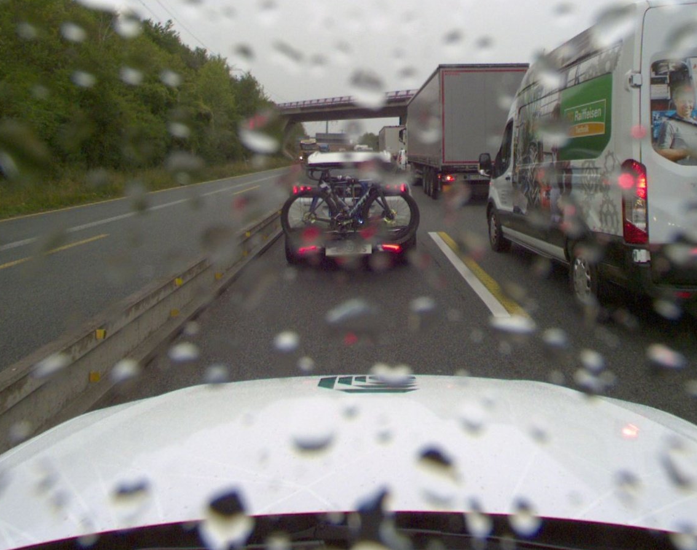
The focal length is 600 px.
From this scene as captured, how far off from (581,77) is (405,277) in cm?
296

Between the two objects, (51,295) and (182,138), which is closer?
(51,295)

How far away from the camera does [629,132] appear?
4381mm

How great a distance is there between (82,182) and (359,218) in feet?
66.8

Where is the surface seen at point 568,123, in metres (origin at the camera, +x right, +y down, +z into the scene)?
(2.15, -1.45, 5.58)

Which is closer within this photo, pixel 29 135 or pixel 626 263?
pixel 626 263

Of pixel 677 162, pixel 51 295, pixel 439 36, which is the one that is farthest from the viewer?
pixel 439 36

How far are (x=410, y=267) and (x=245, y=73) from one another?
6706 cm

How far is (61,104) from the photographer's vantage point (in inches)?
1012

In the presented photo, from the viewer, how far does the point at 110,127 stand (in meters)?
29.9

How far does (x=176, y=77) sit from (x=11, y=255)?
3701cm

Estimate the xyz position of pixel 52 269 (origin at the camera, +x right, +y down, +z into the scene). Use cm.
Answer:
(-399, -12, 830)

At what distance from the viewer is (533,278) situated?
7221 mm

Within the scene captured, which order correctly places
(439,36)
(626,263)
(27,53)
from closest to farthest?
(626,263)
(439,36)
(27,53)

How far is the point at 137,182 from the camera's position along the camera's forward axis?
26.7 meters

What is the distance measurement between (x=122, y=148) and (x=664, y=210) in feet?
102

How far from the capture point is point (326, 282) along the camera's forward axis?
7.09 m

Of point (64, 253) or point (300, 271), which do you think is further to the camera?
point (64, 253)

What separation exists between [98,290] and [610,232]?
5.45m

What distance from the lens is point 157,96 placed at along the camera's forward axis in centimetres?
3811

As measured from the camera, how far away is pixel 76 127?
2769cm

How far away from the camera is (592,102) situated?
16.4 feet

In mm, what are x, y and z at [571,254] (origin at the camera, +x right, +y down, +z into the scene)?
(2188, -221, 5869)
